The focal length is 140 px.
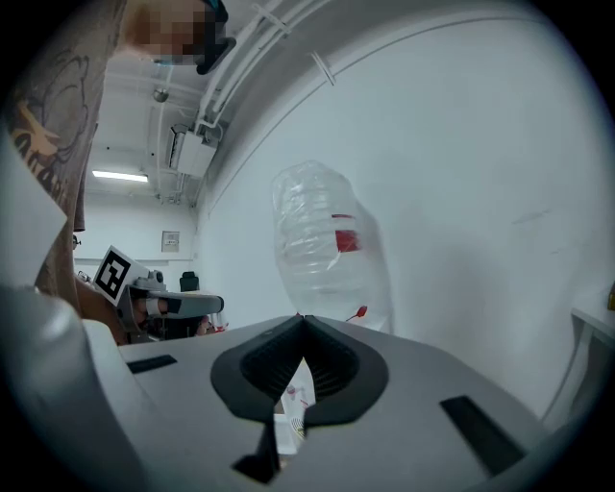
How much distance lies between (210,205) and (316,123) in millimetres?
2298

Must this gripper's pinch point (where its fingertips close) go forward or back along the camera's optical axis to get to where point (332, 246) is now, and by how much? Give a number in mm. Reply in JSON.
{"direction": "forward", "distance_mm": 248}

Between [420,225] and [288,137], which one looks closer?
[420,225]

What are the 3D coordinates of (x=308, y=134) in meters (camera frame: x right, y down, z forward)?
(0.007, -0.648, 0.742)

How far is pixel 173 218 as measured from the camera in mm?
3044

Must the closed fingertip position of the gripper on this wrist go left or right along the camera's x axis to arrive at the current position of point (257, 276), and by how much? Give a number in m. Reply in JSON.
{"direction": "left", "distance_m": 0.371}

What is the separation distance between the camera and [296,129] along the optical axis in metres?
0.823

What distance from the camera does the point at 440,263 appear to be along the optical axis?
0.349 metres

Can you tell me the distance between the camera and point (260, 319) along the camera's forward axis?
3.252 feet

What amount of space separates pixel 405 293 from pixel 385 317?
0.110m

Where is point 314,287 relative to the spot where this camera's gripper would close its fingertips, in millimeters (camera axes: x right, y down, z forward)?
(25, 60, 255)

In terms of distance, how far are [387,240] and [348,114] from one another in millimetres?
645

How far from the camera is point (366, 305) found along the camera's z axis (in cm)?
37.3

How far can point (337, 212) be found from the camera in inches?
14.62

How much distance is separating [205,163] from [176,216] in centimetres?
222.4

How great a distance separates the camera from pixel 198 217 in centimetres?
320.4

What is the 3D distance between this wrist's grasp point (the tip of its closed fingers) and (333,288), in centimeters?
25.6

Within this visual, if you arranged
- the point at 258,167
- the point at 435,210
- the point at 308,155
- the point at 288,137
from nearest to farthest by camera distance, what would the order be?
1. the point at 435,210
2. the point at 308,155
3. the point at 288,137
4. the point at 258,167

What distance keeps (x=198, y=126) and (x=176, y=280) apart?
3.572m

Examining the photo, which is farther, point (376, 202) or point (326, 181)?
point (376, 202)

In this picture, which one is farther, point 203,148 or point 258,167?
point 203,148

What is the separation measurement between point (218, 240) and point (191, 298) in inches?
75.18

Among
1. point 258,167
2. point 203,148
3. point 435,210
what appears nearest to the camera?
point 435,210

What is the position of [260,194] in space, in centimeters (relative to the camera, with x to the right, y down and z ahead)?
(-36.0, -37.6, 105.6)

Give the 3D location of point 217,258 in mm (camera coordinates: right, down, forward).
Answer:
(-1212, 209, 1769)

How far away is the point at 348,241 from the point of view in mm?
364

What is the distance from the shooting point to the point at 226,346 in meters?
0.055
